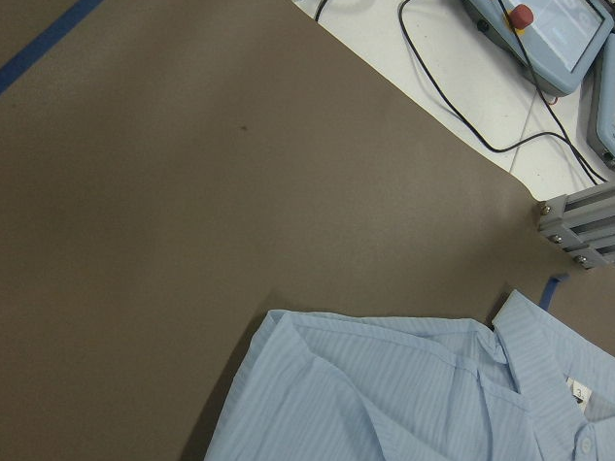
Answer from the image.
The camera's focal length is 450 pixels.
<question>For this image, determine the depth of pixel 425,324. Answer in m. Tell me briefly.</question>
<answer>It's roughly 0.319 m from the lens.</answer>
<question>Compute the depth of pixel 227,345 in camera coordinates. Answer in m. Tell me briefly.</question>
<answer>Roughly 0.260 m.</answer>
<question>Which lies at a shorter distance from the camera: pixel 422,354 or pixel 196,330? Tell me briefly.</question>
<answer>Pixel 196,330 is nearer.</answer>
